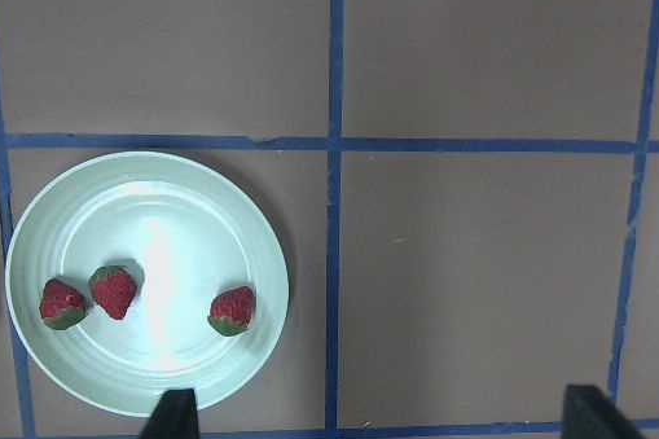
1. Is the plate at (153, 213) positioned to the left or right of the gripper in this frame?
Left
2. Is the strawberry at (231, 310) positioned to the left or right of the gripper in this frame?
Left
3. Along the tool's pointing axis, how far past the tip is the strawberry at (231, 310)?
26.7 cm
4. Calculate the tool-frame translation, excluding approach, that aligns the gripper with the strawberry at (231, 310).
Left by 9.2 cm, down by 5.8 cm
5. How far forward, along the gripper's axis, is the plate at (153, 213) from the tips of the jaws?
28.6 cm
